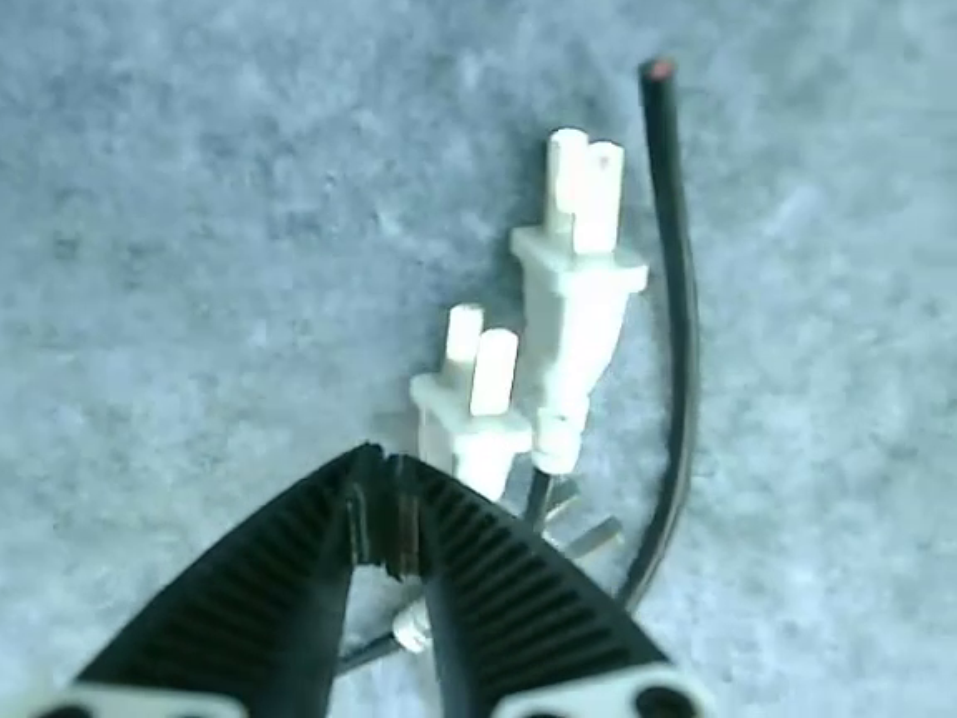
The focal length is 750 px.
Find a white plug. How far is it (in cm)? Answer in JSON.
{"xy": [471, 434], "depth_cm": 13.2}
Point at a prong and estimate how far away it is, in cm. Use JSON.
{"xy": [497, 351], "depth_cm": 13.2}
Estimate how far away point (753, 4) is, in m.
0.109
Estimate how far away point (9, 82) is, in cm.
11.9
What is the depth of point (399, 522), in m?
0.113
